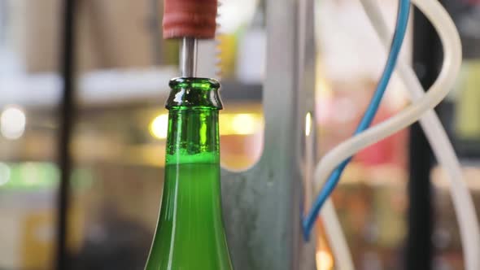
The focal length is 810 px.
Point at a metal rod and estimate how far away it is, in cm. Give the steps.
Location: (188, 57)
Edge pixels: (188, 76), (189, 37)
Size in the image = sqrt((189 - 188)^2 + (76 - 37)^2) = 39 px
Physical size ≈ 2.1 cm
Distance from the camera = focal length * physical size / size in the image = 810 * 2.1 / 39 = 43.6 cm
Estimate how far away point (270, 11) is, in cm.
47.6
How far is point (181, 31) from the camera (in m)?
0.43
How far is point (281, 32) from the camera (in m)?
0.47
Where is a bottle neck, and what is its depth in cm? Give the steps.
Location: (193, 121)
Edge pixels: (191, 163), (195, 78)
Size in the image = sqrt((195 - 191)^2 + (163 - 78)^2) = 85 px
Physical size ≈ 4.8 cm
Distance from the camera = focal length * physical size / size in the image = 810 * 4.8 / 85 = 45.7 cm
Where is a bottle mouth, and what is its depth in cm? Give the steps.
Location: (194, 93)
Edge pixels: (170, 93), (219, 94)
Size in the image = sqrt((219 - 170)^2 + (94 - 93)^2) = 49 px
Physical size ≈ 2.7 cm
Distance from the camera = focal length * physical size / size in the image = 810 * 2.7 / 49 = 44.6 cm
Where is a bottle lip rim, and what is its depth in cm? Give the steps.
Location: (194, 80)
Edge pixels: (170, 81), (220, 84)
Size in the image = sqrt((220 - 170)^2 + (84 - 81)^2) = 50 px
Physical size ≈ 2.8 cm
Distance from the camera = focal length * physical size / size in the image = 810 * 2.8 / 50 = 45.4 cm
